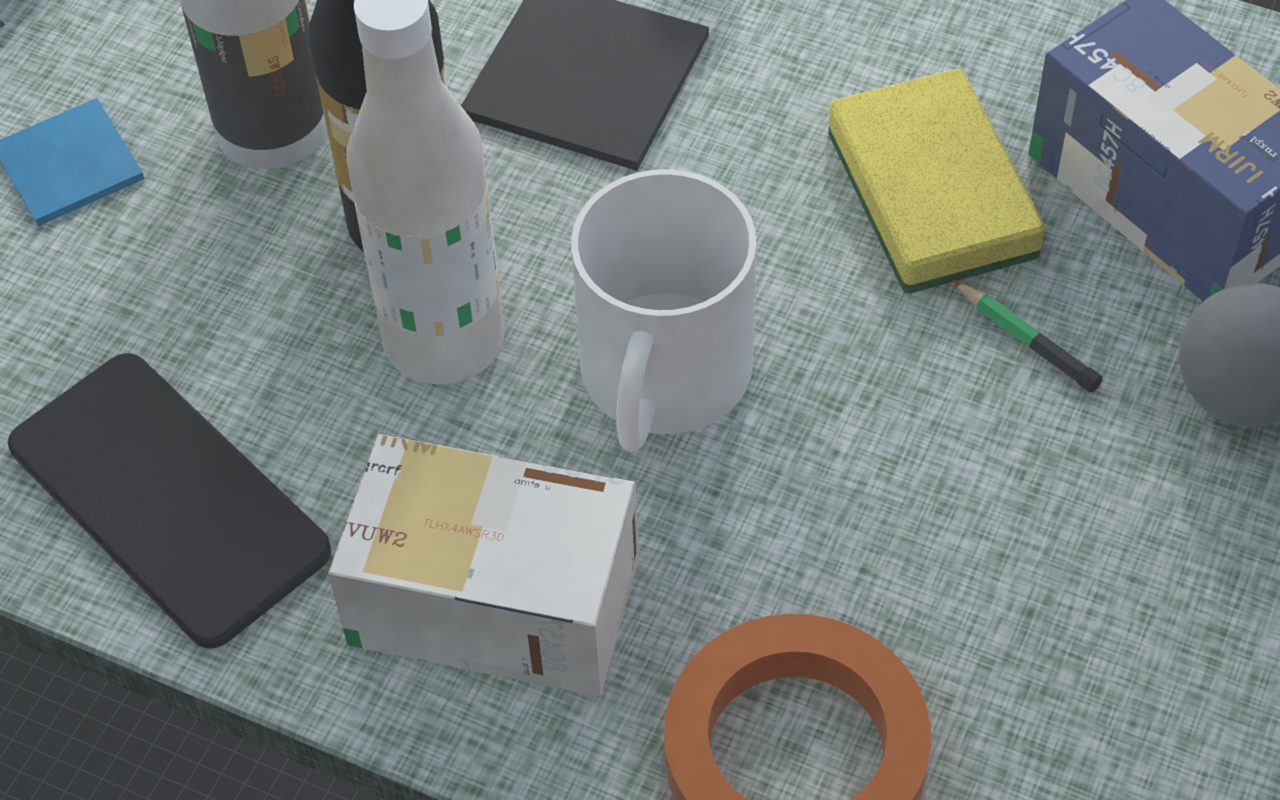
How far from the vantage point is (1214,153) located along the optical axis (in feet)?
3.624

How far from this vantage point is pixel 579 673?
102.5cm

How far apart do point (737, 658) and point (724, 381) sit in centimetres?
14.2

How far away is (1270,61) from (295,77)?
19.94 inches

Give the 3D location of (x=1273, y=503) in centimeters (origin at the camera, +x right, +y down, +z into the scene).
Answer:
(29.2, 4.8, 108.7)

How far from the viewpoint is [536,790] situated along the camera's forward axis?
1.016 m

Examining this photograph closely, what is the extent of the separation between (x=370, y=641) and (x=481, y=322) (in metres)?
0.163

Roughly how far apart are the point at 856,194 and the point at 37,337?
413 millimetres

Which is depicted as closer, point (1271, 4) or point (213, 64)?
point (213, 64)

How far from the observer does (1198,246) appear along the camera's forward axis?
3.703 feet

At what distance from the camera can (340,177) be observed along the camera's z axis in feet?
3.751

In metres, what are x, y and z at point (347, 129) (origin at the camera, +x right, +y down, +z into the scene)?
(-0.136, -0.126, 1.099)

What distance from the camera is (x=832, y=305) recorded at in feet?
3.794

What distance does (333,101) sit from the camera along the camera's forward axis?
1.088m

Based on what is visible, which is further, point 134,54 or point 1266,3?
point 1266,3

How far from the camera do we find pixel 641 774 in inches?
40.11

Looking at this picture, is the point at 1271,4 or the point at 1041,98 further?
the point at 1271,4

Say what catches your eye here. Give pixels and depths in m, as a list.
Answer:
- mug (664, 266): 1.140 m
